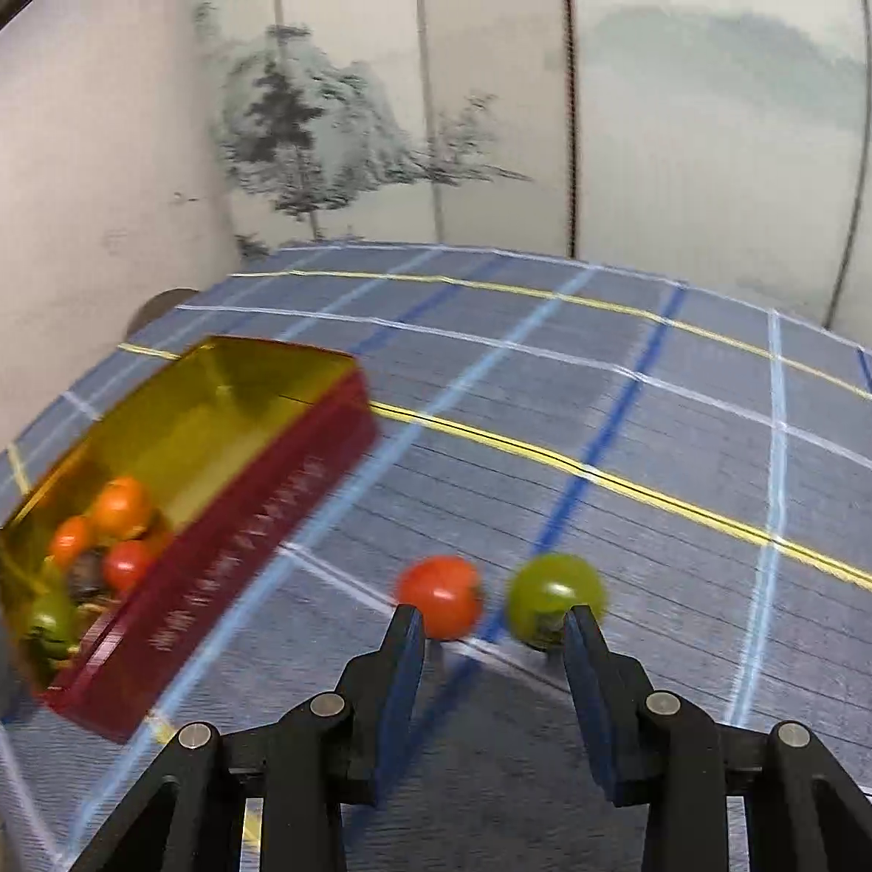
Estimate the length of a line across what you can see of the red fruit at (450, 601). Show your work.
Physical size: about 3.3 cm
Edges: (416, 562), (475, 628)
Size in the image = sqrt((475 - 416)^2 + (628 - 562)^2) = 89 px
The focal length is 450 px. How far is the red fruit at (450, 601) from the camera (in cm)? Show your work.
Distance = focal length * physical size / size in the image = 450 * 3.3 / 89 = 16.7 cm
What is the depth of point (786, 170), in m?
0.450
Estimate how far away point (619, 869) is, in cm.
10.8
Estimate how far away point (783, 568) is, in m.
0.182
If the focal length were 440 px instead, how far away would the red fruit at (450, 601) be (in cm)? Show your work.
Distance = focal length * physical size / size in the image = 440 * 3.3 / 89 = 16.3 cm
